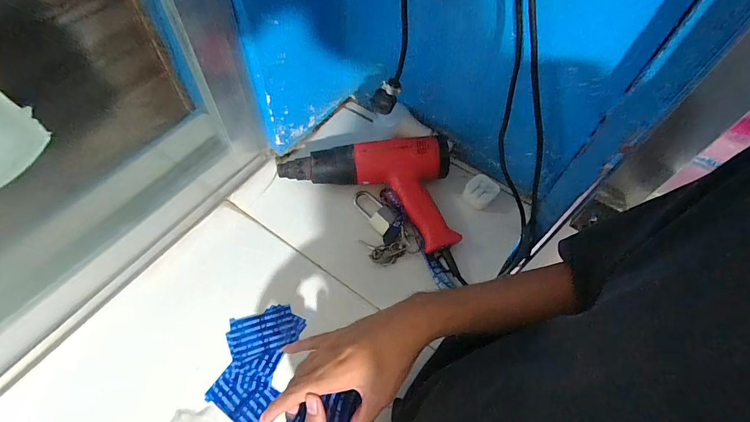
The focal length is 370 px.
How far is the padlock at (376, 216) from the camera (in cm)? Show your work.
Edges: (357, 191), (393, 226)
Actual span ≈ 7.9 cm
Apparent span = √((393 - 357)² + (226 - 191)²) = 50 px
Distance = focal length · actual span / apparent span = 370 · 7.9 / 50 = 58.5 cm
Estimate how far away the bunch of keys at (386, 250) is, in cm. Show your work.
Edges: (367, 254), (419, 236)
Actual span ≈ 8.3 cm
Apparent span = √((419 - 367)² + (254 - 236)²) = 55 px
Distance = focal length · actual span / apparent span = 370 · 8.3 / 55 = 55.8 cm
